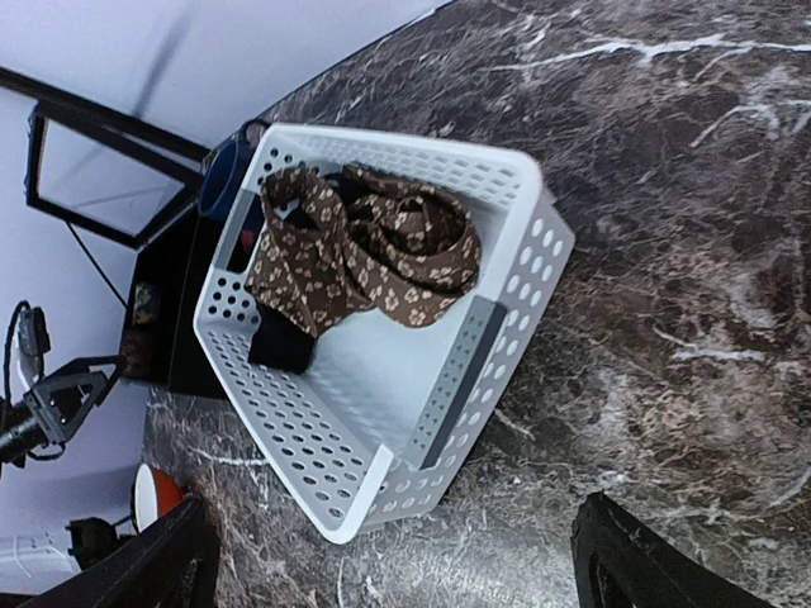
Question: In the direction the fingers point, how far is the white basket near [368, 436] ahead of the jaws? Give it in m.
Answer: Around 0.18 m.

Question: If the gripper were to line up with the white basket near [368, 436], would it shift left or right?
Answer: Left.

